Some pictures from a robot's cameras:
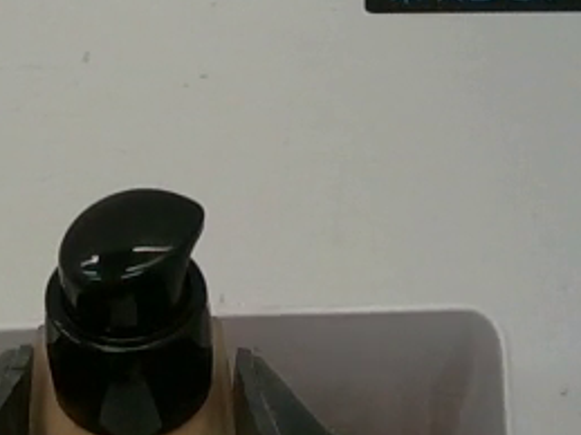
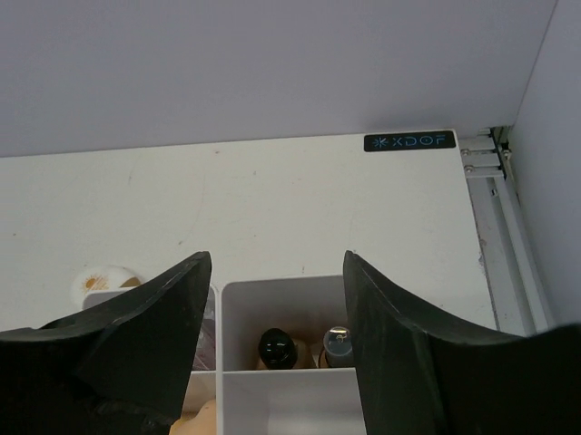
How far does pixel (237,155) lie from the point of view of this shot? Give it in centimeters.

50.0

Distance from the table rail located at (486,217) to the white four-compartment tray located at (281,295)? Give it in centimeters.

27.3

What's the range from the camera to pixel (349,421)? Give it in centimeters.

27.1

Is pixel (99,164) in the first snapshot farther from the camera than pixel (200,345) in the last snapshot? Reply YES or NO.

YES

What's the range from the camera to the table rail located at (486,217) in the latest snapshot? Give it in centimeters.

37.8

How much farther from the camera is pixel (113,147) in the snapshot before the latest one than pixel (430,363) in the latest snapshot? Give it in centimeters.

35.3

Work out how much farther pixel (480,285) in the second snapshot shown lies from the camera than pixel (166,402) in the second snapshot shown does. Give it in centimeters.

21.9

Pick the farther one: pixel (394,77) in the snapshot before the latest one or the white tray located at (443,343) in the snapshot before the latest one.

pixel (394,77) in the snapshot before the latest one

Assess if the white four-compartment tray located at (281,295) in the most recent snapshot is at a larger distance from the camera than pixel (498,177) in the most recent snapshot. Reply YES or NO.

NO

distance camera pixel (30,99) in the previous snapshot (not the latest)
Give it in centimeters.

43.3

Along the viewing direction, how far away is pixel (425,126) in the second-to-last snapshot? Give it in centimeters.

41.7

